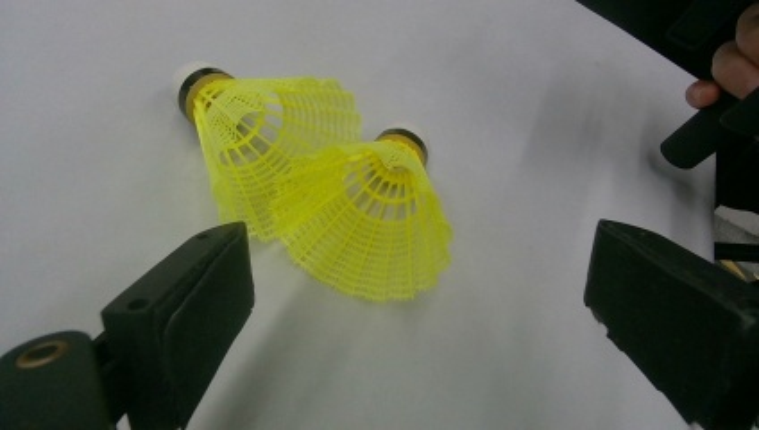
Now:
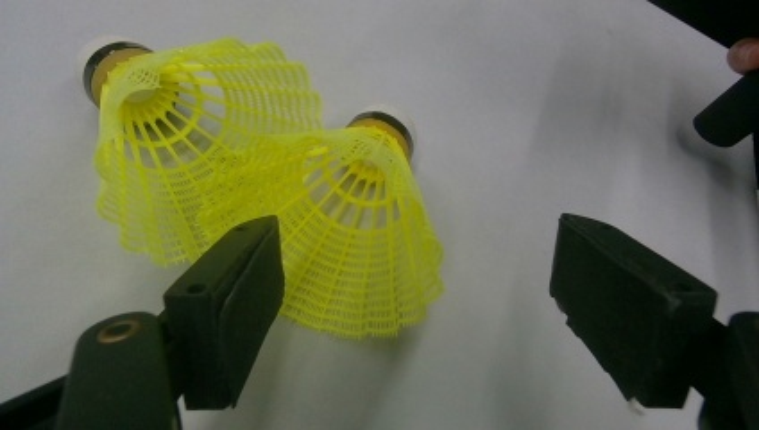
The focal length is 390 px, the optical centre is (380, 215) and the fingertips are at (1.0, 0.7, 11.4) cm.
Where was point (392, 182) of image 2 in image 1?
[410, 184]
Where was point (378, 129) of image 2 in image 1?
[402, 143]
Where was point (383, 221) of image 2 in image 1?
[403, 214]
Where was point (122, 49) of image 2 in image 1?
[209, 73]
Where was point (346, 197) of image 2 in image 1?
[373, 195]
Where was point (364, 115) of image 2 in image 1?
[390, 131]
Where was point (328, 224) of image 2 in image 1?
[359, 215]
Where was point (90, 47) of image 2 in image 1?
[184, 70]
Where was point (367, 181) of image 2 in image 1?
[390, 183]
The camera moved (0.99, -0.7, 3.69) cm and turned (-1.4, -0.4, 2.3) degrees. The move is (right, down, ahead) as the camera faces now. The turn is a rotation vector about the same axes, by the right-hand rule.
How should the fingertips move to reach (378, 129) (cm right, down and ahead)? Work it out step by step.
Match in image 1: (402, 143)
Lens distortion: small
Without the rotation = (402, 143) rotated by (1.4, 0.4, -2.3) degrees = (402, 132)
Parallax in x = 402 − 378 = 24 px
Pixels from centre = 402 − 380 = 22 px
Depth = (focal length × move right − pixels from centre × move ahead) / parallax = (390 × 0.99 − 22 × 3.69) / 24 = (386.1 − 81.18) / 24 = 304.92 / 24 = 12.7 cm
Right of the camera = (x − centre x) × depth / focal length = (378 − 380) × 12.7 / 390 = -0.1 cm
Down from the camera = (y − centre y) × depth / focal length = (129 − 215) × 12.7 / 390 = -2.8 cm
From the fingertips = (right, down, depth) − fingertips = (-0.1, -2.8, 12.7) − (1.0, 0.7, 11.4) = (-1.1, -3.5, 1.3) cm
Would the fingertips close on that exact spot? no
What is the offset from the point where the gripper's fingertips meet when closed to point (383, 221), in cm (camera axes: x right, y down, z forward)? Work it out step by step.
Match in image 1: (403, 214)
Lens distortion: small
Without the rotation = (403, 214) rotated by (1.4, 0.4, -2.3) degrees = (405, 203)
Parallax in x = 405 − 383 = 22 px
Pixels from centre = 405 − 380 = 25 px
Depth = (focal length × move right − pixels from centre × move ahead) / parallax = (390 × 0.99 − 25 × 3.69) / 22 = (386.1 − 92.25) / 22 = 293.85 / 22 = 13.4 cm
Right of the camera = (x − centre x) × depth / focal length = (383 − 380) × 13.4 / 390 = 0.1 cm
Down from the camera = (y − centre y) × depth / focal length = (221 − 215) × 13.4 / 390 = 0.2 cm
From the fingertips = (right, down, depth) − fingertips = (0.1, 0.2, 13.4) − (1.0, 0.7, 11.4) = (-0.9, -0.5, 2.0) cm
Would the fingertips close on that exact spot? no
